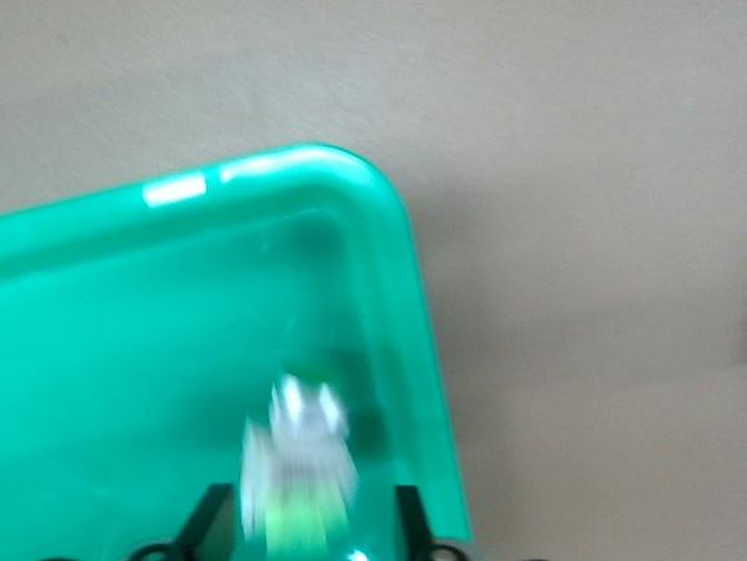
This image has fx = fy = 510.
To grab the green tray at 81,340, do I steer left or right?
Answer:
Left, no doubt.
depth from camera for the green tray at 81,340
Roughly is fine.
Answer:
About 22 cm.
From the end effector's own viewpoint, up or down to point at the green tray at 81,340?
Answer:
Up in the wrist-cam view.
